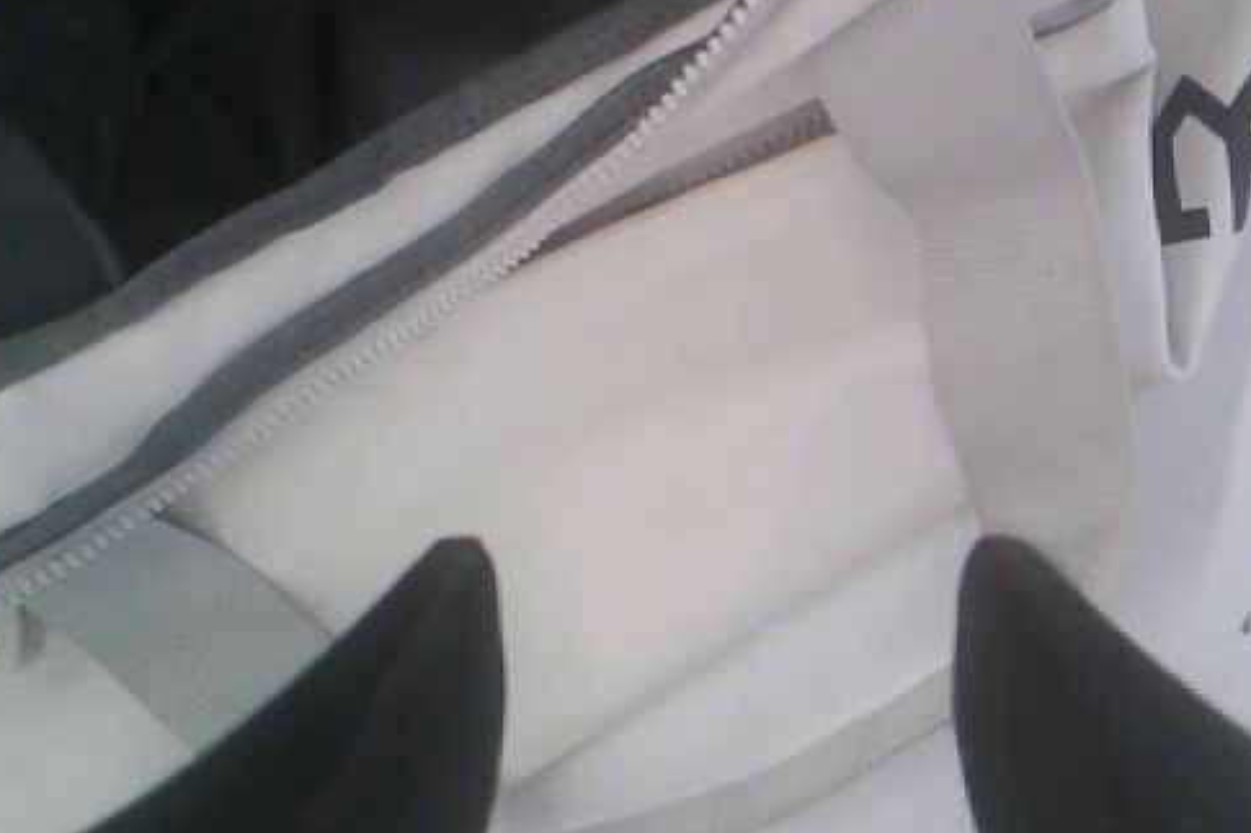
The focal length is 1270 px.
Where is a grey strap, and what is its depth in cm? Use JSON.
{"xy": [991, 259], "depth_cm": 24.5}
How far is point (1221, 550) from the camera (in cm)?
28.1
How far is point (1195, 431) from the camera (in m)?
0.28
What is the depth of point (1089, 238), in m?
0.23
